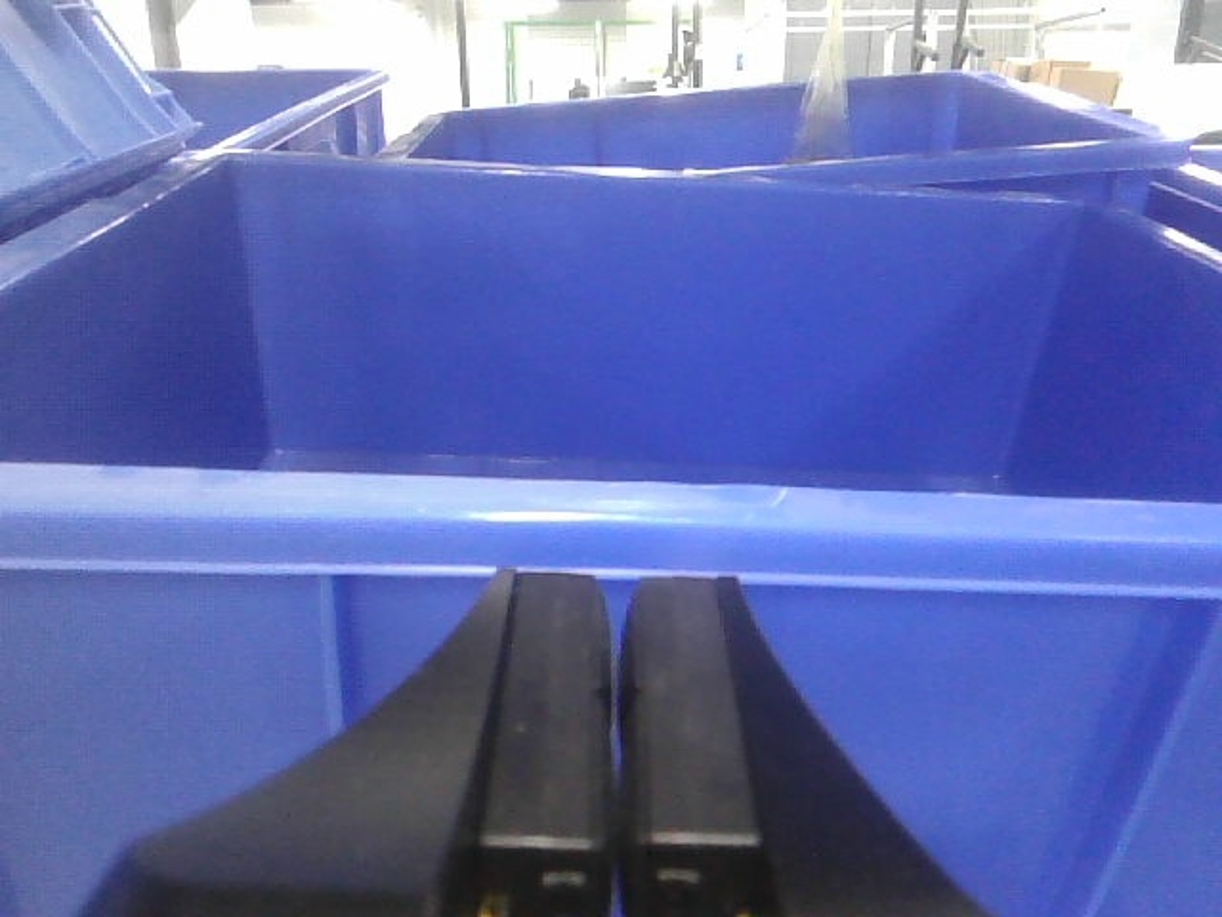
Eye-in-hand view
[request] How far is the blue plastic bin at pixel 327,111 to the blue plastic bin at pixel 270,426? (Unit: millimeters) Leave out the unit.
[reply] 357
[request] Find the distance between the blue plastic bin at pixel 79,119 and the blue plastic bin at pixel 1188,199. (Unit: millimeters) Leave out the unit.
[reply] 571
